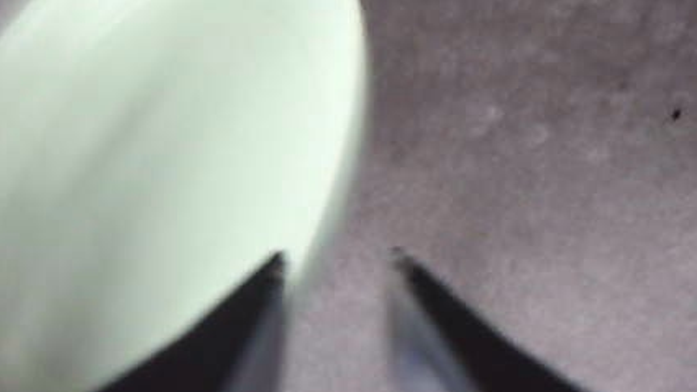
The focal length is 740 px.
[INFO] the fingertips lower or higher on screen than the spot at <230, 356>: higher
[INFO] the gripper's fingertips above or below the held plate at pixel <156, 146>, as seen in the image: below
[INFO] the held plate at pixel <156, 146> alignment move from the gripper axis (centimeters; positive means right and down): [-7, 3]
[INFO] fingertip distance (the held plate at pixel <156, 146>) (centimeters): 14
